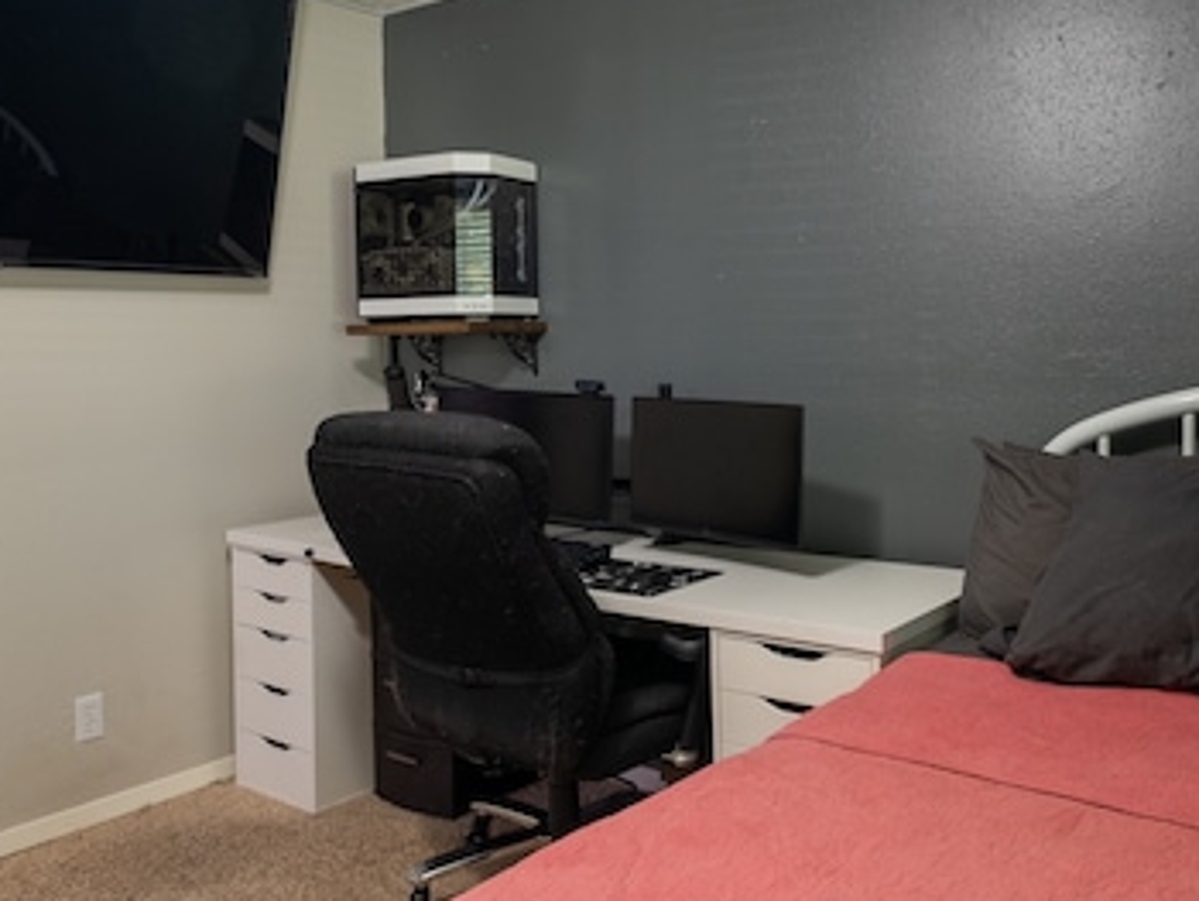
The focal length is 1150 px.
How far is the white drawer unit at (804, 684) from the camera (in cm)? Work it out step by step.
Edge pixels: (710, 667), (880, 667)
True size ≈ 32.6 cm
Size in the image = 880 - 710 = 170 px
Depth = focal length * true size / size in the image = 1150 * 32.6 / 170 = 220.5 cm
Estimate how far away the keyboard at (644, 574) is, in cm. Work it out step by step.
Edge pixels: (552, 545), (717, 571)
True size ≈ 37.4 cm
Size in the image = sqrt((717 - 552)^2 + (571 - 545)^2) = 167 px
Depth = focal length * true size / size in the image = 1150 * 37.4 / 167 = 257.5 cm
